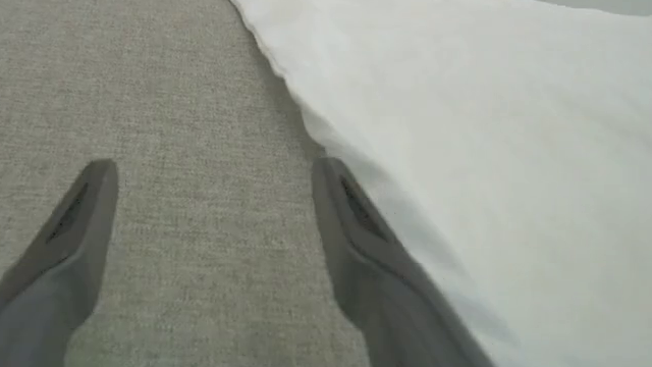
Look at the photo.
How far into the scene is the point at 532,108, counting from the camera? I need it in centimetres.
Roughly 23.8 centimetres.

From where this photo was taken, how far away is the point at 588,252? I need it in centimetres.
Roughly 18.1 centimetres.

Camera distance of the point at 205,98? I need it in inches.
Looks like 7.2 inches.

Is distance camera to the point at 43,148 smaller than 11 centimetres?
No.

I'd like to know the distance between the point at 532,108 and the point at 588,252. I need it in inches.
approx 3.1 inches

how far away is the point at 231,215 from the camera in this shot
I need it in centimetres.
Looks like 14.9 centimetres.

